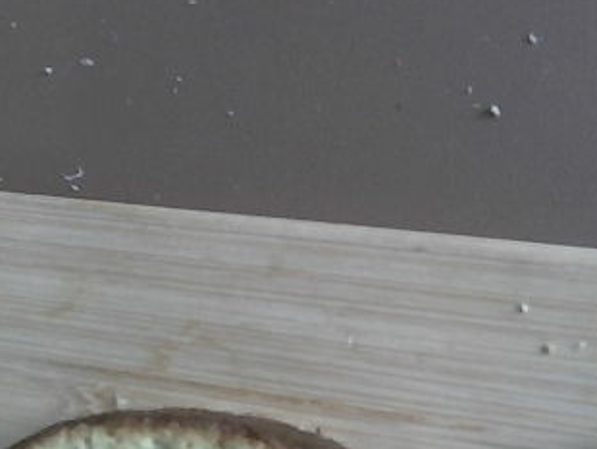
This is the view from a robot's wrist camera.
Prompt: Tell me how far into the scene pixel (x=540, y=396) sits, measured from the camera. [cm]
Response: 18.1

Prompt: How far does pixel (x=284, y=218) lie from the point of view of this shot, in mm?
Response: 211

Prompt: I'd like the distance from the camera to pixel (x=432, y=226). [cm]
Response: 20.3

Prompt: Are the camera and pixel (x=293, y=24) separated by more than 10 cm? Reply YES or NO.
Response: YES

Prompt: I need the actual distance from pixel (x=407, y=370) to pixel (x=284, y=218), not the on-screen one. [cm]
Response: 4.8

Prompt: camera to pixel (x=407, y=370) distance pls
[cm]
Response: 18.7

